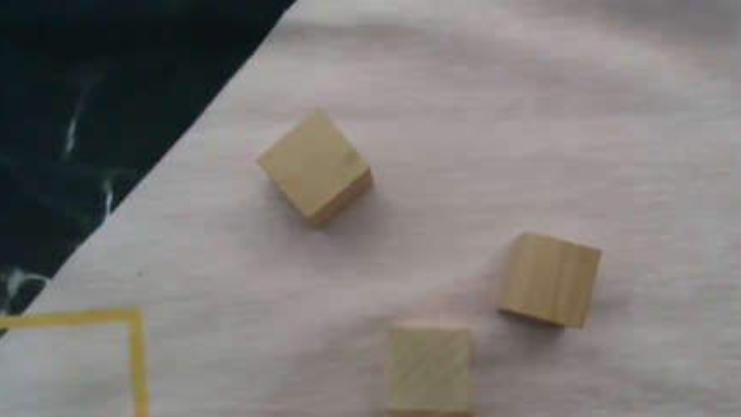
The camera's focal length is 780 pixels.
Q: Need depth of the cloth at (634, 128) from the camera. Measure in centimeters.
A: Maybe 31.4 cm.
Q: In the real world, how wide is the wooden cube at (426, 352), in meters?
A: Just about 0.029 m.
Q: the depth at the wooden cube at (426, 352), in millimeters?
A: 281 mm or so.
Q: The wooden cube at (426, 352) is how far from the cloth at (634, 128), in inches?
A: approx 4.9 in
